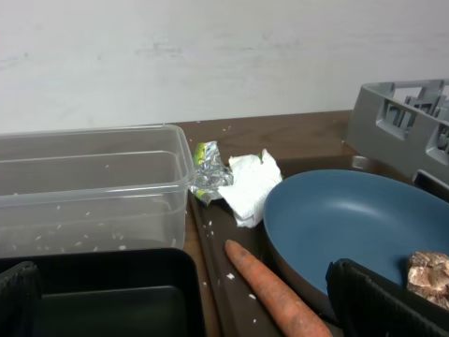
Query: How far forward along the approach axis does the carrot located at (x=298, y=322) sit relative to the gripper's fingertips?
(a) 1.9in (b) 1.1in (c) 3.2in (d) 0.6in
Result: c
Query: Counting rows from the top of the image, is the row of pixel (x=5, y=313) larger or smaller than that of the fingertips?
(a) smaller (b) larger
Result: b
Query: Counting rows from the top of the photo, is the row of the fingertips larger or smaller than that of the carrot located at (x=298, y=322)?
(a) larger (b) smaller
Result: b
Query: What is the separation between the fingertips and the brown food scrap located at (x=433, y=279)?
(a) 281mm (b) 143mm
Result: a
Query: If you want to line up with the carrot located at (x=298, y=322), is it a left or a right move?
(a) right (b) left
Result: a
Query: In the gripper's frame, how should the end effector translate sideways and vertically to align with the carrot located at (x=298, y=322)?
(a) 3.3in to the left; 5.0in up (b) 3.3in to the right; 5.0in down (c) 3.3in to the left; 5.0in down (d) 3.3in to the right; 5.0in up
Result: b
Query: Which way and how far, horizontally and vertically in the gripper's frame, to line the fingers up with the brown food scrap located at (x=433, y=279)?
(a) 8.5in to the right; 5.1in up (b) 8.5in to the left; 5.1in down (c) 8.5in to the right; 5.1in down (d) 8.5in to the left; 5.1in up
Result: c
